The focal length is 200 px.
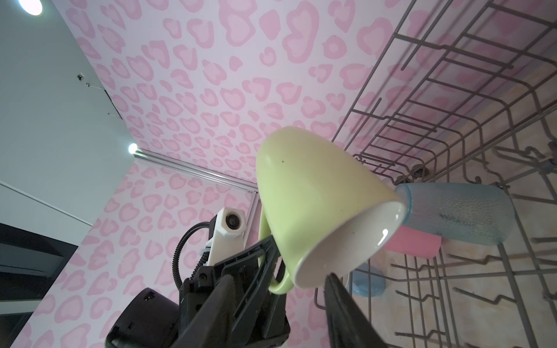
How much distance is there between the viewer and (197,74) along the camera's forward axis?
0.509 metres

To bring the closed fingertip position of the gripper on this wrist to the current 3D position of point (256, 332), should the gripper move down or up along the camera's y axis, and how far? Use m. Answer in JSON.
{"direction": "down", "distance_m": 0.075}

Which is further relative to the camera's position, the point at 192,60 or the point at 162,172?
the point at 162,172

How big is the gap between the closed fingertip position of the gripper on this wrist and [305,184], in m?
0.052

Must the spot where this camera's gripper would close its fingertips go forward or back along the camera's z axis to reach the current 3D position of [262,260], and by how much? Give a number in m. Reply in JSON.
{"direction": "forward", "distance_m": 0.063}

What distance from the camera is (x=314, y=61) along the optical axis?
0.412m

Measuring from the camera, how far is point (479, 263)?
0.297 meters

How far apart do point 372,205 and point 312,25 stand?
15.09 inches

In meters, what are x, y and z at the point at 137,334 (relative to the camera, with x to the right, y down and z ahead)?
(-0.138, 0.148, 0.192)

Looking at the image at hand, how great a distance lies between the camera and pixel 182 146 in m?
0.781

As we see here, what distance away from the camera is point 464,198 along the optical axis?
0.253 meters

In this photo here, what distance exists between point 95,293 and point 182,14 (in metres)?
0.814

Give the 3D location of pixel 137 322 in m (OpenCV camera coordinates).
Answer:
(-0.142, 0.139, 0.196)

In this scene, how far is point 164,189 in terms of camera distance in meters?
0.824

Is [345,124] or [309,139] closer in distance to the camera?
[309,139]

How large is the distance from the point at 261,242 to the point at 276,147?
76mm

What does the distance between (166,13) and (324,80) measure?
1.194 feet

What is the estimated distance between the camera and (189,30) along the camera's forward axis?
1.400ft

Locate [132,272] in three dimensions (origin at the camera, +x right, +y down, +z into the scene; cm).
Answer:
(-50.2, 31.6, 67.4)

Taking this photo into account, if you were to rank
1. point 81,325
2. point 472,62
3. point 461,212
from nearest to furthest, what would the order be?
point 461,212 → point 472,62 → point 81,325

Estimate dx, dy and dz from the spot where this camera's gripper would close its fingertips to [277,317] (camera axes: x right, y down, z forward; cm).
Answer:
(0.1, 6.3, 7.1)

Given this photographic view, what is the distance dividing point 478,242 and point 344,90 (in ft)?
1.125

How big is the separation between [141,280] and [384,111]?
2.922ft

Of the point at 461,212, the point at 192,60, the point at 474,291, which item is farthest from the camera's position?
the point at 192,60

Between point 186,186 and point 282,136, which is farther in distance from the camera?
point 186,186

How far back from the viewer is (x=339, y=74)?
16.47 inches

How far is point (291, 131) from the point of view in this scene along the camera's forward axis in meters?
0.156
